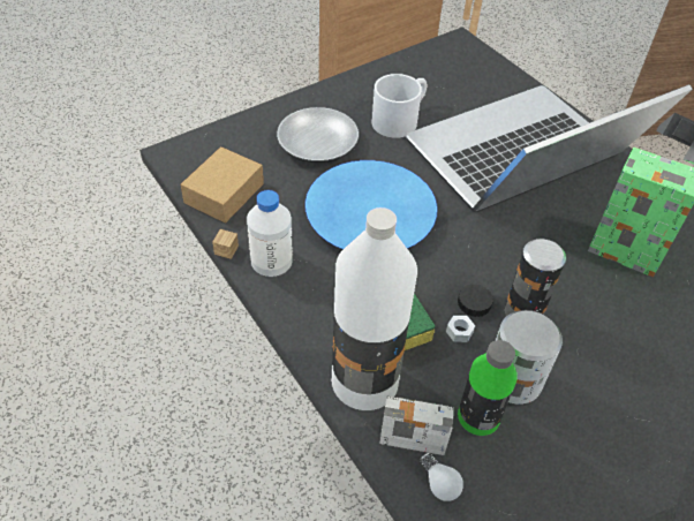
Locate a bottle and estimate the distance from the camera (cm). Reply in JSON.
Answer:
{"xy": [371, 314], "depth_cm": 78.6}

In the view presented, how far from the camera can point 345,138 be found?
4.178 feet

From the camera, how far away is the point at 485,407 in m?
0.877

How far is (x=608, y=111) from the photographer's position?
2680 millimetres

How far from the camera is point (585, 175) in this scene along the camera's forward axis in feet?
4.081

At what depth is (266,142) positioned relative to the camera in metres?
1.274

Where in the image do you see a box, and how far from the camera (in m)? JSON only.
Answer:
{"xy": [646, 211], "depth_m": 1.033}

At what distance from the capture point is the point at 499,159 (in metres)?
1.244

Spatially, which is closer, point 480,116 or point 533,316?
point 533,316

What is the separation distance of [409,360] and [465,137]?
18.29 inches

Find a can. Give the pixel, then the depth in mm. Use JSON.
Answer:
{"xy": [535, 277], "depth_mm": 952}

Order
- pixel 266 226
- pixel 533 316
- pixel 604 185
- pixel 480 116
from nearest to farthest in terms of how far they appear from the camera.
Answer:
pixel 533 316
pixel 266 226
pixel 604 185
pixel 480 116

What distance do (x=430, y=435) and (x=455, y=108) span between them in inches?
26.96

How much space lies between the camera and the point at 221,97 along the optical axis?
2.668 m

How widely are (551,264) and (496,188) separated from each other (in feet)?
0.649

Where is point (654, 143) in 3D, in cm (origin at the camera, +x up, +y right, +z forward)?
(40.4, 105.5, 257.2)

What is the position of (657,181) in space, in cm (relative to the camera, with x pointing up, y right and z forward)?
(10.6, 41.2, 99.6)

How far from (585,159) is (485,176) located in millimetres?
157

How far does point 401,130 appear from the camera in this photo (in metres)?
1.282

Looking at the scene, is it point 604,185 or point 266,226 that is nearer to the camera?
point 266,226
